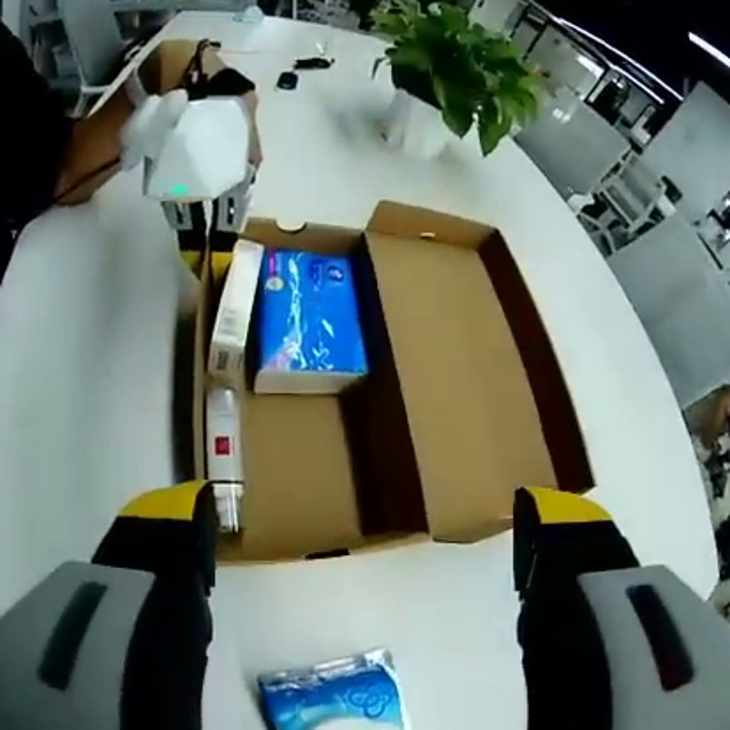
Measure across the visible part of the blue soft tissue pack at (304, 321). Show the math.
Physical size ≈ 9.3 cm
Opposite edges: (260, 321), (358, 321)
Size in the image = 358 − 260 = 98 px
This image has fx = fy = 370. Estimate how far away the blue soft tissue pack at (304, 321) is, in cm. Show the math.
Depth = focal length × physical size / size in the image = 370 × 9.3 / 98 = 35.1 cm
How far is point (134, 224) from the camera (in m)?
0.40
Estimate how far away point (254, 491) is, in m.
0.29
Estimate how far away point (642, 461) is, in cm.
46.6
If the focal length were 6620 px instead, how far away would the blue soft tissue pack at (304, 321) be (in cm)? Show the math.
Depth = focal length × physical size / size in the image = 6620 × 9.3 / 98 = 628.2 cm
